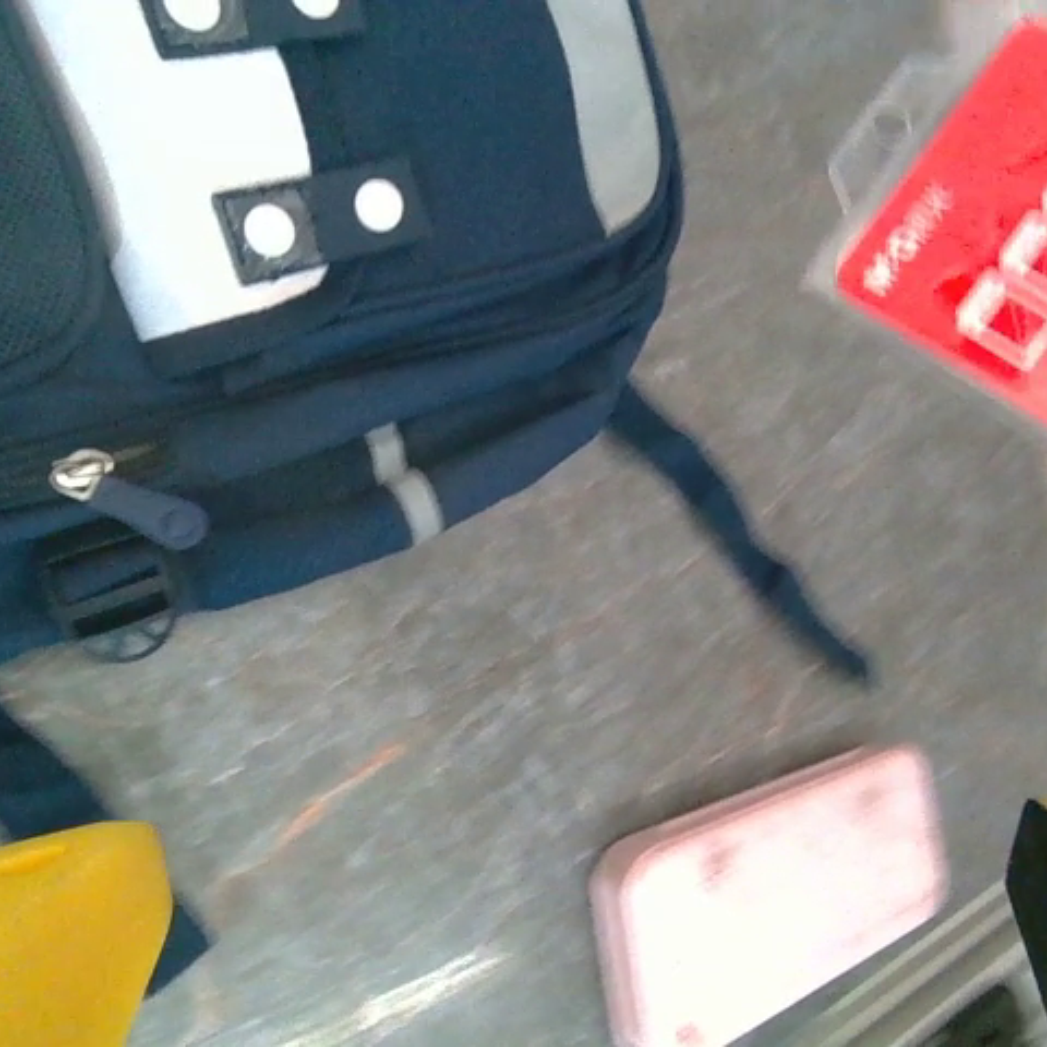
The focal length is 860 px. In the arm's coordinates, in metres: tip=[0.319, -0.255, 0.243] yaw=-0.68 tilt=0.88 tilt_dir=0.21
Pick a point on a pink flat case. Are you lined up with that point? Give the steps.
Pink flat case: at (771, 895)
Spot straight below the gripper: (159, 745)
Gap right in the picture ≈ 0.247 m
Gap up in the picture ≈ -0.073 m
Picture right, in the arm's axes = (cos(yaw), sin(yaw)) = (cos(-0.68), sin(-0.68)) = (0.778, -0.629)
Picture up, in the arm's axes = (-sin(yaw), cos(yaw)) = (0.629, 0.778)
Move = gap right · picture right + gap up · picture up = 0.247 · (0.778, -0.629) + (-0.073) · (0.629, 0.778) = (0.146, -0.212) m
Goal = tip + move = (0.319, -0.255) + (0.146, -0.212) = (0.465, -0.467) m
Distance to move = √(0.146² + (-0.212)²) = 0.257 m
Lined up (within 0.02 m)? 0.257 ≥ 0.02, so no
